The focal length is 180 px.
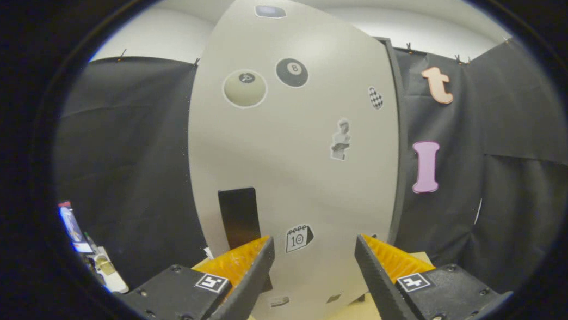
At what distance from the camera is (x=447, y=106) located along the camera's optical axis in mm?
574

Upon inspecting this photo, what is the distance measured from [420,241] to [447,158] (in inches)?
22.57

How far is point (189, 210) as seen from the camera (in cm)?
94.6

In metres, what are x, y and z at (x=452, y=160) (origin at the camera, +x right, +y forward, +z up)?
(0.864, 0.588, 0.016)

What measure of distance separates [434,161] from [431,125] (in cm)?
21.3

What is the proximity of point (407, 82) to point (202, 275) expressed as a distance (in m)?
1.069

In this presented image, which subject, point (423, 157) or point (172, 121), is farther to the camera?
point (172, 121)

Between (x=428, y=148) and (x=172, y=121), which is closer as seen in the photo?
(x=428, y=148)

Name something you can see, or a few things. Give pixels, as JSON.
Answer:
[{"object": "shoe cabinet door", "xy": [294, 162]}]

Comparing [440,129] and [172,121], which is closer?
[440,129]

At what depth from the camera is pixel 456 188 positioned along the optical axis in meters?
0.576

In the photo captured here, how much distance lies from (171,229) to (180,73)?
117.0 centimetres

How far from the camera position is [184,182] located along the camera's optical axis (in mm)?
961

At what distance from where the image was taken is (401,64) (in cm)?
66.5

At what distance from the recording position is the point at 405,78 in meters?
0.670

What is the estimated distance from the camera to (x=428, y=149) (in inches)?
25.76

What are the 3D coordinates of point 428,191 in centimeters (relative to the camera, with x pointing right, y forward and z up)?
(74.0, 66.0, -17.9)

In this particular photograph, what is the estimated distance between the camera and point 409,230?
2.324 feet
